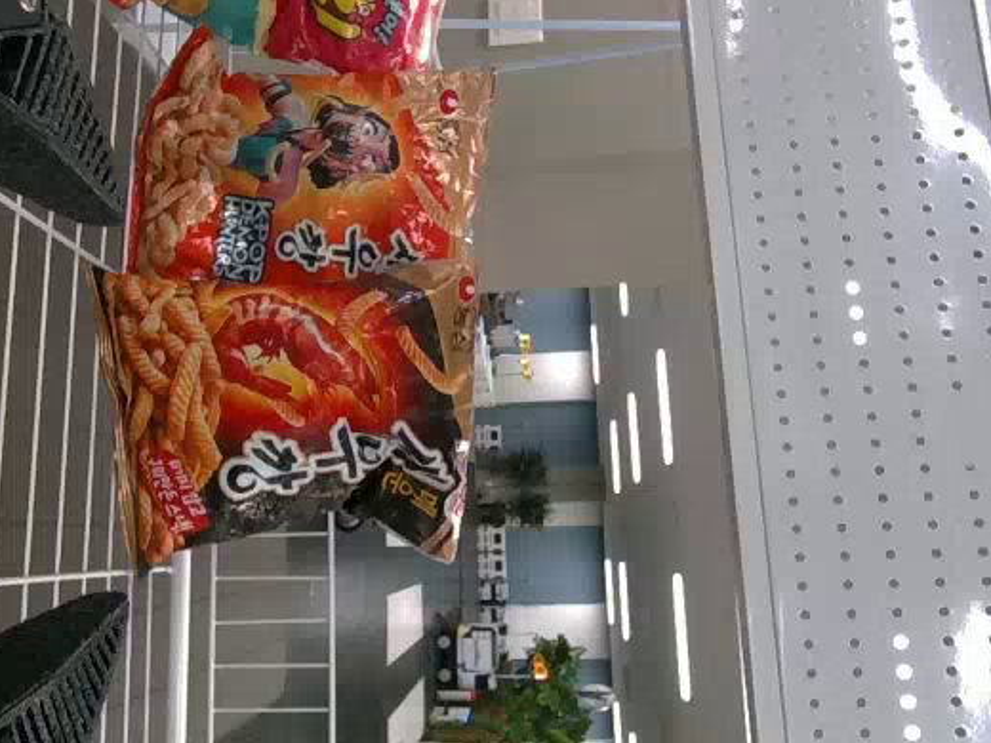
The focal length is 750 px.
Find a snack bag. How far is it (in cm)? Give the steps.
Location: (275, 401)
Opposite edges: (118, 419), (470, 412)
Size in the image = √((470 - 118)² + (419 - 412)²) = 352 px
Physical size ≈ 18.8 cm
Depth = focal length · physical size / size in the image = 750 · 18.8 / 352 = 40.1 cm
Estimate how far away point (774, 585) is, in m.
0.426
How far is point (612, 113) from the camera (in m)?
1.569
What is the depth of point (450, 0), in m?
1.691
